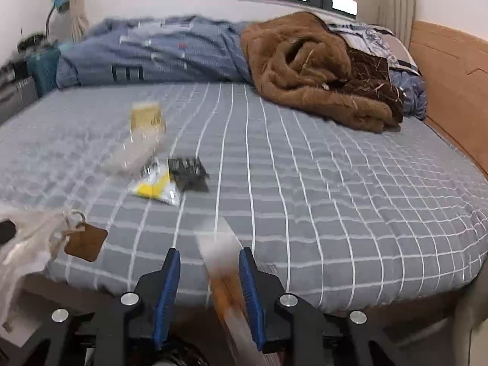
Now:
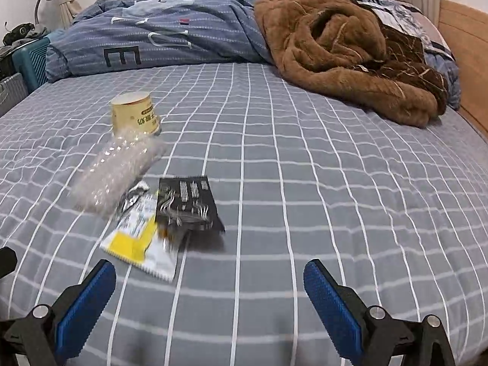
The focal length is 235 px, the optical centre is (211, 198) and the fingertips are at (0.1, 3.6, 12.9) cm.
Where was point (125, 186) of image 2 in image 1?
[144, 161]
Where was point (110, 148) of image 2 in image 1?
[131, 139]
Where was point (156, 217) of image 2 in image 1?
[169, 172]
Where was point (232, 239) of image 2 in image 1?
[214, 188]
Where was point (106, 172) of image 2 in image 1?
[131, 151]
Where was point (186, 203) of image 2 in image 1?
[187, 168]
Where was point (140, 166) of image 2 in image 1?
[154, 150]
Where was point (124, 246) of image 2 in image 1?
[146, 190]
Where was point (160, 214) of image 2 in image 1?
[172, 171]
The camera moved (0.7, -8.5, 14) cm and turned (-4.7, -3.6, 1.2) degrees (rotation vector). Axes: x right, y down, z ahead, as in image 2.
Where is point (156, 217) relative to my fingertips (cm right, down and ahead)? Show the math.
Match in image 1: (169, 172)
Lens distortion: small
Corrected for the turn = (169, 172) rotated by (4.7, 3.6, -1.2) degrees = (183, 153)
Disparity in y = 153 - 217 = -64 px
Pixels from centre = 153 - 198 = -45 px
Depth = (focal length * move down - pixels from centre * move ahead) / disparity = (235 * (-8.5) - (-45) * 14) / (-64) = (-1997.5 - (-630)) / (-64) = -1367.5 / (-64) = 21.4 cm
Right of the camera: about -5.2 cm
Down from the camera: about 1.8 cm
Offset = (right, down, depth) - fingertips = (-5.2, 1.8, 21.4) - (0.1, 3.6, 12.9) = (-5.3, -1.8, 8.5) cm
Would the fingertips close on that exact spot? no
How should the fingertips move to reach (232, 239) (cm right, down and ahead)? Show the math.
Match in image 1: (214, 188)
Lens distortion: small
Corrected for the turn = (214, 188) rotated by (4.7, 3.6, -1.2) degrees = (228, 168)
Disparity in y = 168 - 239 = -71 px
Pixels from centre = 168 - 198 = -30 px
Depth = (focal length * move down - pixels from centre * move ahead) / disparity = (235 * (-8.5) - (-30) * 14) / (-71) = (-1997.5 - (-420)) / (-71) = -1577.5 / (-71) = 22.2 cm
Right of the camera = (x - centre x) * depth / focal length = (232 - 211) * 22.2 / 235 = 2.0 cm
Down from the camera = (y - centre y) * depth / focal length = (239 - 198) * 22.2 / 235 = 3.9 cm
Offset = (right, down, depth) - fingertips = (2.0, 3.9, 22.2) - (0.1, 3.6, 12.9) = (1.9, 0.3, 9.3) cm
Would the fingertips close on that exact spot? no
